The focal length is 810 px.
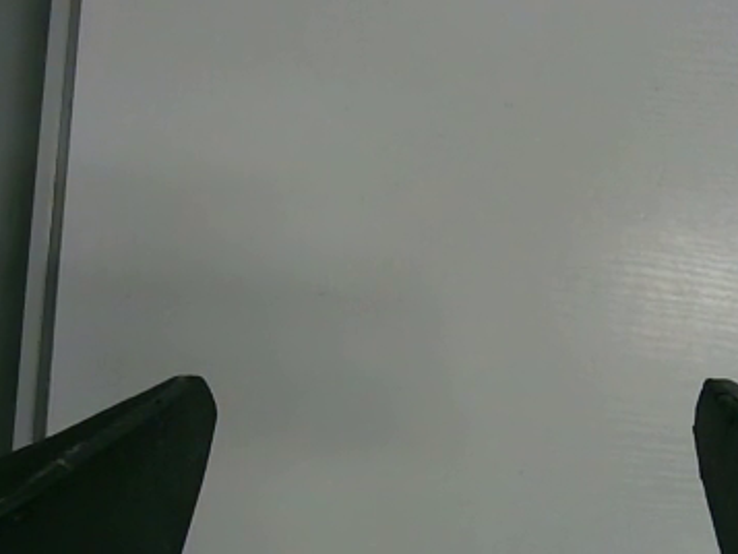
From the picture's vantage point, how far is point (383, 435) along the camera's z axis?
0.392 m

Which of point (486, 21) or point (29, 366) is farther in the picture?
point (29, 366)

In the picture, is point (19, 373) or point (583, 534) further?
point (19, 373)

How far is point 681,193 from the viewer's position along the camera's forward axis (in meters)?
0.369

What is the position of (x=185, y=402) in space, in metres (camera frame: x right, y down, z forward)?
(-0.031, 0.022, 0.145)

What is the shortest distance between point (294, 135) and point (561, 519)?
0.738 ft

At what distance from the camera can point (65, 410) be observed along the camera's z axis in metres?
0.414

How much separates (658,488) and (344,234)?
0.195 meters

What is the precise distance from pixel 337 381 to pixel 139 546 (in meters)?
0.270

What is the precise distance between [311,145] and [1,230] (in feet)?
0.536

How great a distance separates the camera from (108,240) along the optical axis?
1.345 feet

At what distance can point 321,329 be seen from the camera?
0.395 meters

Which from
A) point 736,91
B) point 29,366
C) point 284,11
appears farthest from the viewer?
point 29,366

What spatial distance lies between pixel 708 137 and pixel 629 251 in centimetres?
6.6

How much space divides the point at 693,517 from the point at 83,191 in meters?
0.334

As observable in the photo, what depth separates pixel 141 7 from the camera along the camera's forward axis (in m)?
0.406

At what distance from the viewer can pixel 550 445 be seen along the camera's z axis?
0.379m

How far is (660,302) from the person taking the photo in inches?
14.61

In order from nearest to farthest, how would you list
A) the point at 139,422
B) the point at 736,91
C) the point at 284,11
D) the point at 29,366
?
the point at 139,422 → the point at 736,91 → the point at 284,11 → the point at 29,366

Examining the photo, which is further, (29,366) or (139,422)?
(29,366)

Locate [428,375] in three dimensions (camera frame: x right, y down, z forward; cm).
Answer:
(2.9, 4.7, 38.8)

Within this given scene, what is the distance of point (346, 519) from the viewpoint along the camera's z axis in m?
0.395

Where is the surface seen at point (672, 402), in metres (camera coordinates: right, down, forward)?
(0.145, 0.060, 0.370)
